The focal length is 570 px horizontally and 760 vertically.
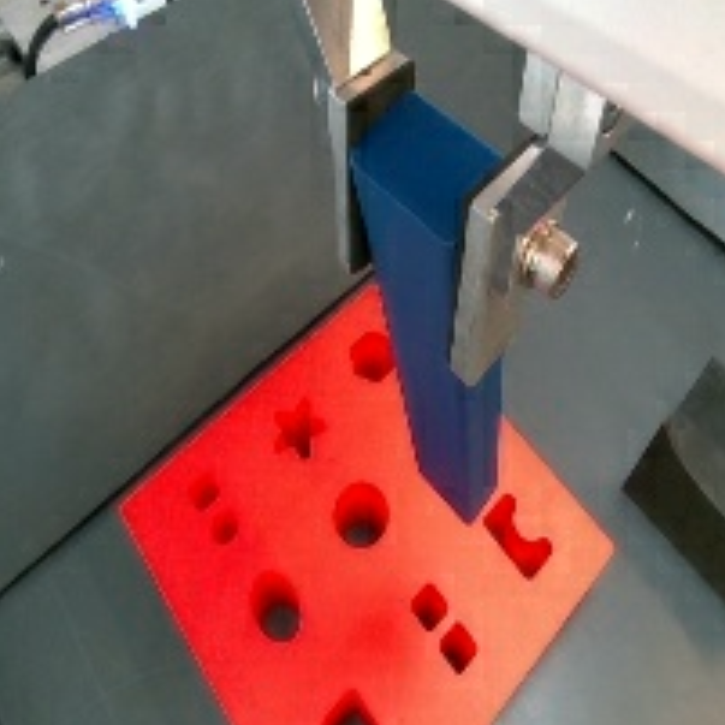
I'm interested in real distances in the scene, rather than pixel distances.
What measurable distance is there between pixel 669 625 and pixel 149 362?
39.6 centimetres

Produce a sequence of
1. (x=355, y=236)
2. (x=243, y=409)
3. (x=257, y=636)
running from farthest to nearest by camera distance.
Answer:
(x=243, y=409) → (x=257, y=636) → (x=355, y=236)

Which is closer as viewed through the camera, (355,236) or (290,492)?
(355,236)

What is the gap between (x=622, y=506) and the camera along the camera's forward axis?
41.3 centimetres

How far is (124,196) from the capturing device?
0.41 metres

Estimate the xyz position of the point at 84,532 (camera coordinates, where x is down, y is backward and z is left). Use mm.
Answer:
(92, -410, 201)

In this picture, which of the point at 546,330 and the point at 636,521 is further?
the point at 546,330

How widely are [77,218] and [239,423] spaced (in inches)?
5.93

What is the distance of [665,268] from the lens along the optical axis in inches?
20.33

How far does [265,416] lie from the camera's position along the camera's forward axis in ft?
1.29

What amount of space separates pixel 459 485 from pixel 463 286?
10.6 cm

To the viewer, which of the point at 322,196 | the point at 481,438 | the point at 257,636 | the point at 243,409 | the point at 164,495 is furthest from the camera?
the point at 322,196

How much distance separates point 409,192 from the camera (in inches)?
5.33

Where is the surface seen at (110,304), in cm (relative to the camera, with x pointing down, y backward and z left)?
(-3.0, -40.6, 17.8)

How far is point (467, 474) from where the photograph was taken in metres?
0.21

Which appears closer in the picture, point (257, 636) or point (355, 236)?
point (355, 236)

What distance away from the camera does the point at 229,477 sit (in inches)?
14.69

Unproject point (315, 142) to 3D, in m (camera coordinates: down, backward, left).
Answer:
(-0.133, -0.466, 0.037)

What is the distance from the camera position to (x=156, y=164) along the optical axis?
41.3cm

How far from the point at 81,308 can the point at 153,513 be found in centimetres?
12.2

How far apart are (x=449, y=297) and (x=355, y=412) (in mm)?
257

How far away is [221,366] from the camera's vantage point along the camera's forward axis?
45.0 cm

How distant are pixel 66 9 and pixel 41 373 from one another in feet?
1.25
